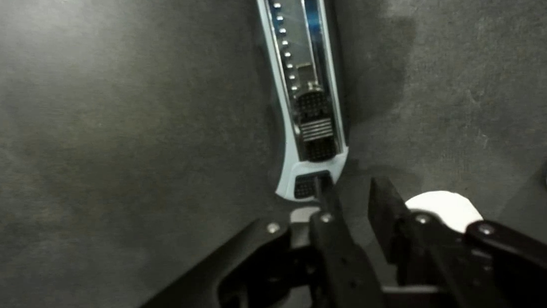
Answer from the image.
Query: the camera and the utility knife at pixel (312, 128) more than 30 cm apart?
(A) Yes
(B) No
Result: (B)
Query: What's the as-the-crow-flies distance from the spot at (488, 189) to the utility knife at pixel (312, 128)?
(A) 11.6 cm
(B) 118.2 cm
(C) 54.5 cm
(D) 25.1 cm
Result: (A)
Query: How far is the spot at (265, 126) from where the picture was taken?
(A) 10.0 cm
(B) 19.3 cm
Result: (B)
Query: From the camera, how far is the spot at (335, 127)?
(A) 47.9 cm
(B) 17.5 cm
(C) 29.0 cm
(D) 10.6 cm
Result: (B)
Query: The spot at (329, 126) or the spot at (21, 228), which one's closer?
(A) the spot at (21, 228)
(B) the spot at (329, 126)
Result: (B)
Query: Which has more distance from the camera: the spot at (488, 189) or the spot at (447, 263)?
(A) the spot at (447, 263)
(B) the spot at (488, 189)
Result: (B)
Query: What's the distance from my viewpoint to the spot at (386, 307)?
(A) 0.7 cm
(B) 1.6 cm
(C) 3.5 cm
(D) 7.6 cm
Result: (D)
